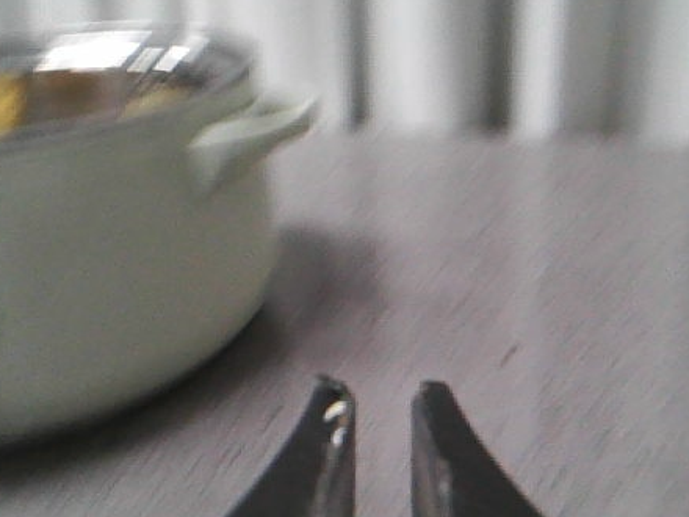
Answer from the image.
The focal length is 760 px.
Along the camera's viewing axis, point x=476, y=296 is 431 mm out.
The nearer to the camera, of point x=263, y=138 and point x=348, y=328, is point x=263, y=138.
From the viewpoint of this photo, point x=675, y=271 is 442 mm away.
